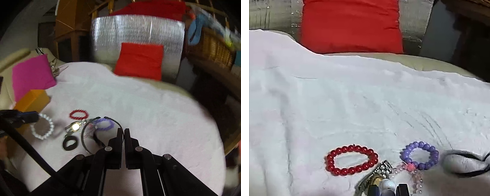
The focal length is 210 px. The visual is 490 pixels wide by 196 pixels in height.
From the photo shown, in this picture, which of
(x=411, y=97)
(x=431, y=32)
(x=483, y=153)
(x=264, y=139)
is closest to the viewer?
(x=264, y=139)

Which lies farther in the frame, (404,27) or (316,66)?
(404,27)

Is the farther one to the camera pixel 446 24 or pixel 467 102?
pixel 446 24

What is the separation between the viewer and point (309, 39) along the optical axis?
72.1 cm

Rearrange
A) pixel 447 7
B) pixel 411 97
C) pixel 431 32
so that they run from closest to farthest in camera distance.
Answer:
pixel 411 97 < pixel 447 7 < pixel 431 32

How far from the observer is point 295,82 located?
1.451 feet

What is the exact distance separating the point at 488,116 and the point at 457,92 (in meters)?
0.104

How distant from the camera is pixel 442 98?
45.8 cm

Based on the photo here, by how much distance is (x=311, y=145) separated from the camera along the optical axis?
28.6 cm

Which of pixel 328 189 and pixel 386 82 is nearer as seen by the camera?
pixel 328 189

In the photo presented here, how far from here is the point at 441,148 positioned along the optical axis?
0.311 m

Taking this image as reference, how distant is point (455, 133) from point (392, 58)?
424mm

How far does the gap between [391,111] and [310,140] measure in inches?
6.24

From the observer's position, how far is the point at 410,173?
0.838 feet

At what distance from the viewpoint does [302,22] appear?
2.446 ft

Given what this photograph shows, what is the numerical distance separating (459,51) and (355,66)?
2.726 feet

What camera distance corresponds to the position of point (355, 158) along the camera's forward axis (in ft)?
0.896

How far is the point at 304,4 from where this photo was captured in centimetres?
78.0

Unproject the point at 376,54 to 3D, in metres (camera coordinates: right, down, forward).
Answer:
(0.025, -0.152, 0.737)

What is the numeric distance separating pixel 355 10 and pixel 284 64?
1.403ft

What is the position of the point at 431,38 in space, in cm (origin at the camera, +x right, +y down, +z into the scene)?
(32.5, -32.8, 109.0)

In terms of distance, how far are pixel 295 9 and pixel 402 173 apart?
882 mm

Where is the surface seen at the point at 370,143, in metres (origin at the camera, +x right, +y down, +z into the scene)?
(0.002, 0.065, 0.303)
